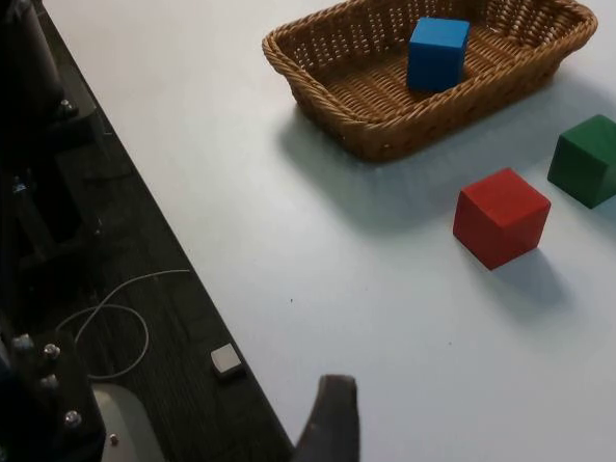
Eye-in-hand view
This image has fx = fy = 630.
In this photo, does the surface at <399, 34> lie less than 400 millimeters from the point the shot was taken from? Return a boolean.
False
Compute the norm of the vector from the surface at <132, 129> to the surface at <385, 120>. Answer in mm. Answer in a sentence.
The distance is about 269 millimeters.
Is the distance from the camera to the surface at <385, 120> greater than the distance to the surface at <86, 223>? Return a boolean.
False
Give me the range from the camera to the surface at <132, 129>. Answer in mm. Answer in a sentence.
It's about 648 millimeters away.
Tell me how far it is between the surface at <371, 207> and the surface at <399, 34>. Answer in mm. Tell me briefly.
Straight line: 257 millimeters.
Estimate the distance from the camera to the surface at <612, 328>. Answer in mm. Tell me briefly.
Close to 455 millimeters.
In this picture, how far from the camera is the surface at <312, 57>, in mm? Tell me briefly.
Close to 667 millimeters.
